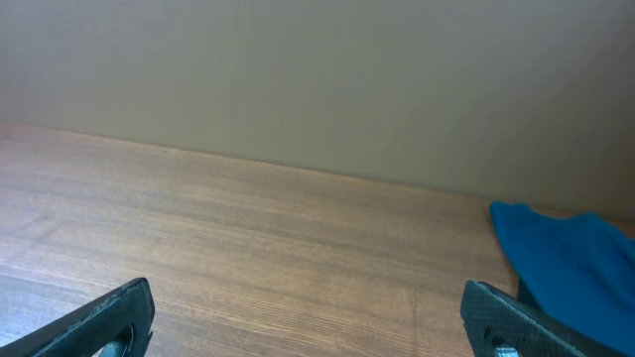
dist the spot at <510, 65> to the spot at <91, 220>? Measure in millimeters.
That's roughly 644 millimeters.

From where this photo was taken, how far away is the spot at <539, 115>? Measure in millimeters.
Looks like 519 millimeters.

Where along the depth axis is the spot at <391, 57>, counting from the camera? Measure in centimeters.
The spot at <391, 57> sits about 52.0 centimeters away.

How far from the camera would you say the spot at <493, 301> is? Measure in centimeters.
Close to 8.1 centimeters.

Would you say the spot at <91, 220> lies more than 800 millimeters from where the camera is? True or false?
false

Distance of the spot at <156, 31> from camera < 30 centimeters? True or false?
false

